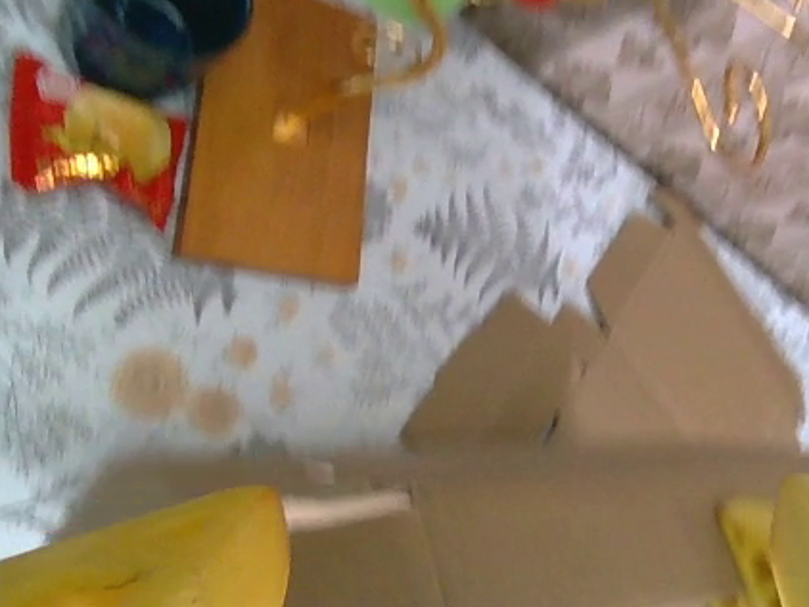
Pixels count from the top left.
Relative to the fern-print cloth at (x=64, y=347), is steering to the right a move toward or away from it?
away from
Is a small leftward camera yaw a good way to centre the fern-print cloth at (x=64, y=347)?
yes
